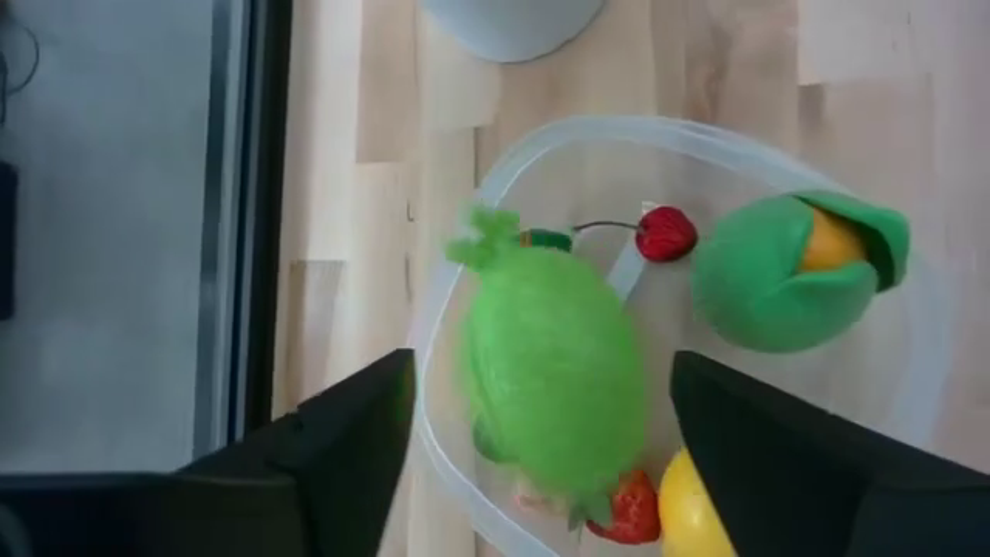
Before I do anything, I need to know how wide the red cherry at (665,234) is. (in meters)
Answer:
0.029m
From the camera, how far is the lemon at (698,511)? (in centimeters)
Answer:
21.1cm
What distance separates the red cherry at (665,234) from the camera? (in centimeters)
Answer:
24.9cm
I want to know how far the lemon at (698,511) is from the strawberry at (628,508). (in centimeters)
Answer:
3.5cm
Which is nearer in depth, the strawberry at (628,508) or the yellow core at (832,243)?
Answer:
the yellow core
